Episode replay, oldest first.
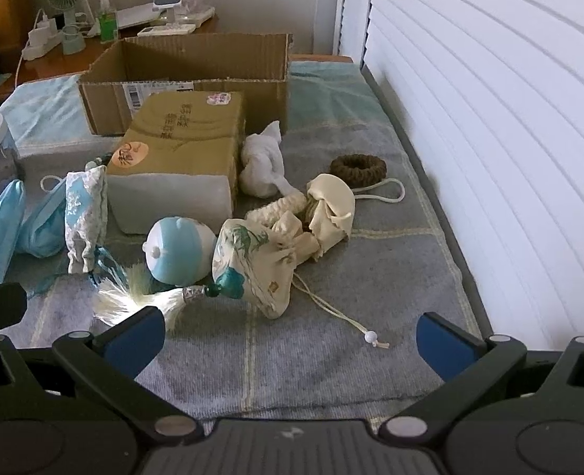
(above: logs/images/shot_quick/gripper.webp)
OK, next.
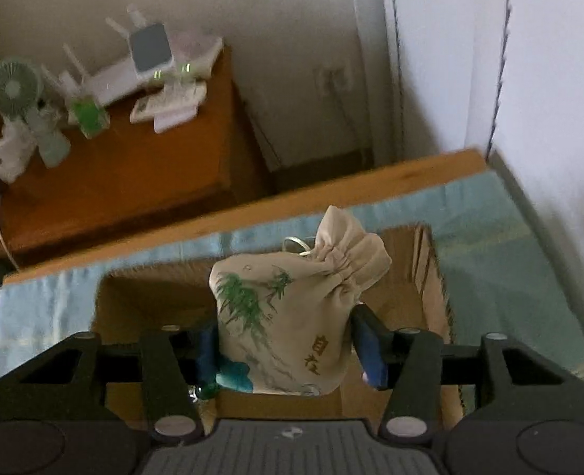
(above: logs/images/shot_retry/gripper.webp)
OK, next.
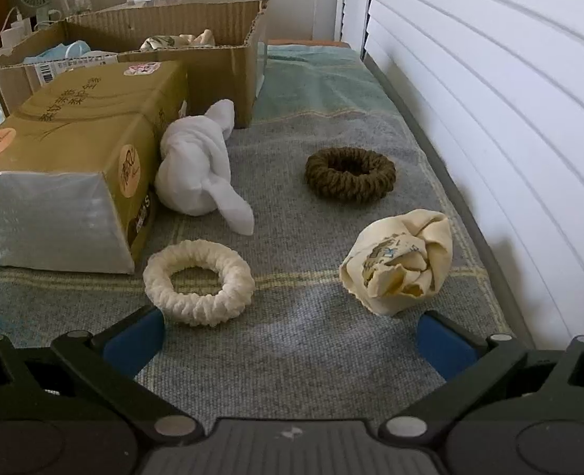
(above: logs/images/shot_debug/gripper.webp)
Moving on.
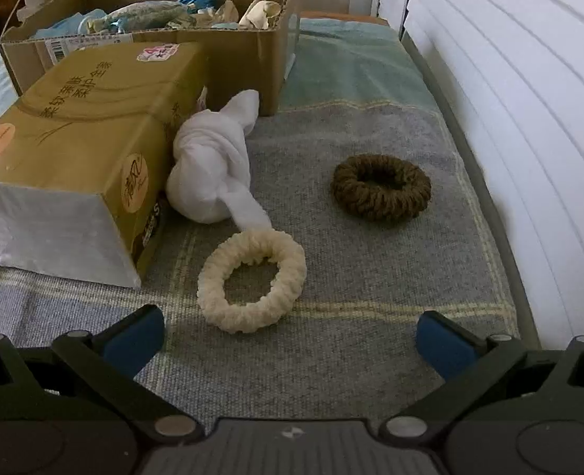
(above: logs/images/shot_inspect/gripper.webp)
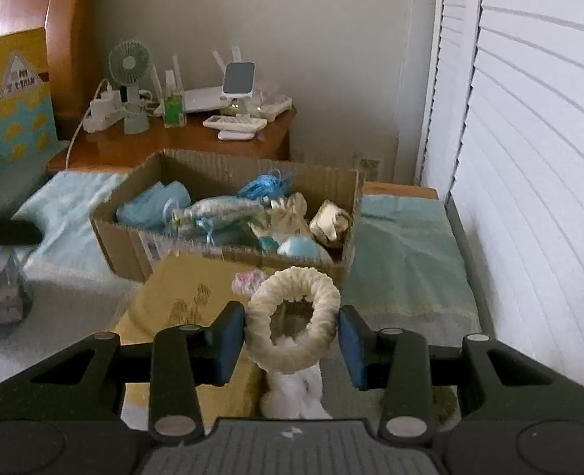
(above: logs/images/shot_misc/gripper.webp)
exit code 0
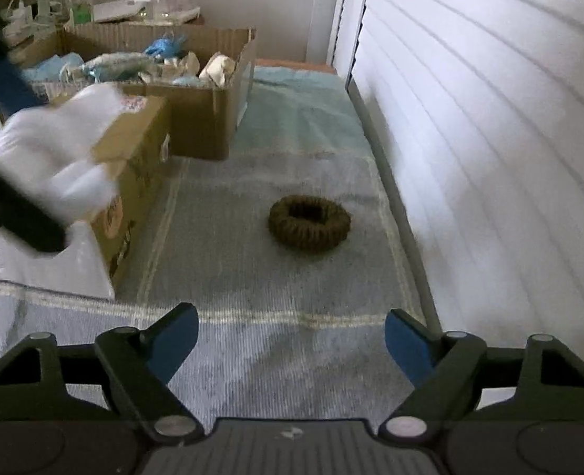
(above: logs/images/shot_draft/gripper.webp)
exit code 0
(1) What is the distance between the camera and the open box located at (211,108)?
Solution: 26.3 centimetres
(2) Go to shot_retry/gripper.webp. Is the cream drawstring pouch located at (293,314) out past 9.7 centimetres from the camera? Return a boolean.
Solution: true
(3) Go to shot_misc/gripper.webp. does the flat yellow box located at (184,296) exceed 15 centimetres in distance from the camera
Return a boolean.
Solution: true
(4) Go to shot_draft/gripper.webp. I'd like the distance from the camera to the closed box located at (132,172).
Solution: 20.1 centimetres
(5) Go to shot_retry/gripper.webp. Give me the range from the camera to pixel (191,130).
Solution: 55.8 centimetres
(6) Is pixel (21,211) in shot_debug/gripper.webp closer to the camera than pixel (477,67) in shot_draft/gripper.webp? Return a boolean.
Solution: true
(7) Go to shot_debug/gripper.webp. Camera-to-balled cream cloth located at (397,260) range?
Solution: 14.3 centimetres
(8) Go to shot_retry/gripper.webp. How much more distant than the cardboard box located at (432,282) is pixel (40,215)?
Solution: 31.4 centimetres
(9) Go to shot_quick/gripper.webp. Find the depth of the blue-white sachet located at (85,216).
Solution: 24.0 centimetres
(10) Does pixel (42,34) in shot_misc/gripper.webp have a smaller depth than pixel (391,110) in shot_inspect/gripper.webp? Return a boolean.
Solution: false
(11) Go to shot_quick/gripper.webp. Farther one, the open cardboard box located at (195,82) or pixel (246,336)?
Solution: the open cardboard box located at (195,82)
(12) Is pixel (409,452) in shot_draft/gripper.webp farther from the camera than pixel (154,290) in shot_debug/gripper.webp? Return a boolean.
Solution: false
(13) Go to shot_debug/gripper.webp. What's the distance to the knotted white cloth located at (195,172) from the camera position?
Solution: 18.4 centimetres
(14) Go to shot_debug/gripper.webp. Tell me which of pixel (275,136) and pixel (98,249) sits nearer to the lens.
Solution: pixel (98,249)
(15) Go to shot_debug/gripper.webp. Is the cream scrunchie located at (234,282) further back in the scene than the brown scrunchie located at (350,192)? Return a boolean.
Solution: false
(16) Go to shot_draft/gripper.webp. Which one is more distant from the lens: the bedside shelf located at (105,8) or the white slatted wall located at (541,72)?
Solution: the bedside shelf
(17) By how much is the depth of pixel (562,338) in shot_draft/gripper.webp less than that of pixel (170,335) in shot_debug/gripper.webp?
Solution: 3.4 centimetres
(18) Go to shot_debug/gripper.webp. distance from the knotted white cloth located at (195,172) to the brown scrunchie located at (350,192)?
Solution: 7.7 centimetres
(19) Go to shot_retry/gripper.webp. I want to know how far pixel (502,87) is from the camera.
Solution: 30.4 centimetres
